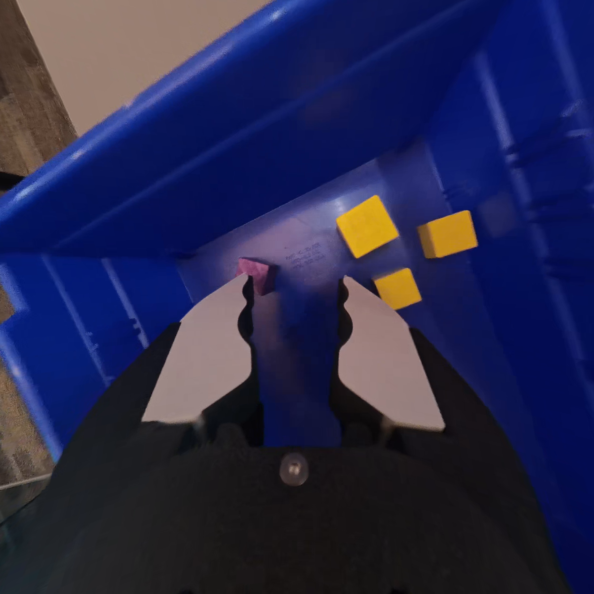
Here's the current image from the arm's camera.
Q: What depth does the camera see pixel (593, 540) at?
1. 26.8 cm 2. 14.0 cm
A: 2.
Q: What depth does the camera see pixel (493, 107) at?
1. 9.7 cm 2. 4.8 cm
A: 1.
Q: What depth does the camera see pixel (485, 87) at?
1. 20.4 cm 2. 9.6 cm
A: 2.
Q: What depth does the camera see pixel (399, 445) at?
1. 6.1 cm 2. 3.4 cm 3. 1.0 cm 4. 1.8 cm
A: 1.
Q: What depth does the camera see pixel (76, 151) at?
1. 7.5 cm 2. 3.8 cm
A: 1.
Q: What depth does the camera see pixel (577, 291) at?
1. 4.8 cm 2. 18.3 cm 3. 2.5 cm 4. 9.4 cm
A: 4.
